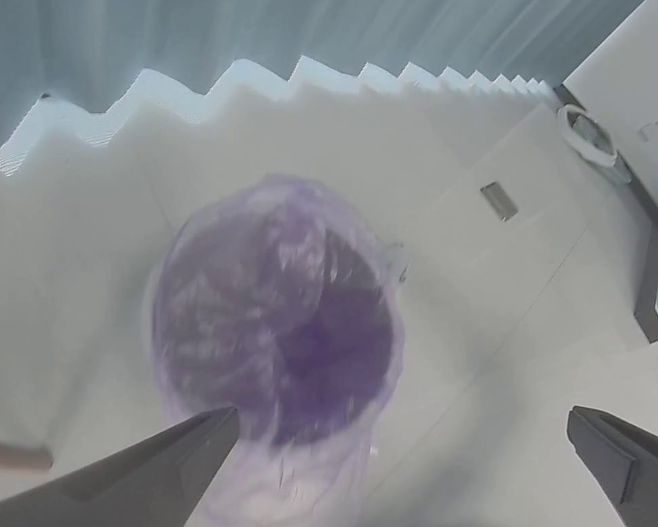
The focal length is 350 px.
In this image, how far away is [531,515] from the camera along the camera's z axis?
20.84 inches

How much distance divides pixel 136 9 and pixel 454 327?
2.624ft

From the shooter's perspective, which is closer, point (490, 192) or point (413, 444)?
point (413, 444)

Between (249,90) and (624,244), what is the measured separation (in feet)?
4.950

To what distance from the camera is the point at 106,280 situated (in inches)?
20.48

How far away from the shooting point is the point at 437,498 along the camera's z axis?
51.2 centimetres

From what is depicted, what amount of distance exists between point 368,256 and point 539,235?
78.4cm

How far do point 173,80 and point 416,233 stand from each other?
63.2 cm

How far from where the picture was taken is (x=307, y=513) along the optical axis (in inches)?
18.02

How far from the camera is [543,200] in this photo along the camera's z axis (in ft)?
3.367

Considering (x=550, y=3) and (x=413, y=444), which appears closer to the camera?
(x=413, y=444)

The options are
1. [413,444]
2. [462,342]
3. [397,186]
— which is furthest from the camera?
[397,186]

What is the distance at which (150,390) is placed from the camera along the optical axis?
1.562 feet

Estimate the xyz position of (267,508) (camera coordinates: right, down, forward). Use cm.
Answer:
(-9.7, 34.2, 44.7)

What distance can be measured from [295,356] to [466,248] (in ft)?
1.943

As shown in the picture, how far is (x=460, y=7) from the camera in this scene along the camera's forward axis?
76.6 centimetres

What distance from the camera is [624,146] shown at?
4.986 feet

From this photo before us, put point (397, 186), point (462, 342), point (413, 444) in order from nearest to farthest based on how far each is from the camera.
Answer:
point (413, 444) < point (462, 342) < point (397, 186)

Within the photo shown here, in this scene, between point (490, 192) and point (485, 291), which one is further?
point (490, 192)

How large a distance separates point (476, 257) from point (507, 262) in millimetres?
108

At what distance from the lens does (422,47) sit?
888mm

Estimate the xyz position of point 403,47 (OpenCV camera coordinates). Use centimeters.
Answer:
(18.5, -58.8, 84.4)

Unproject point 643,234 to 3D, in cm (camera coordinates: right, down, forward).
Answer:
(150.5, -12.6, 128.2)
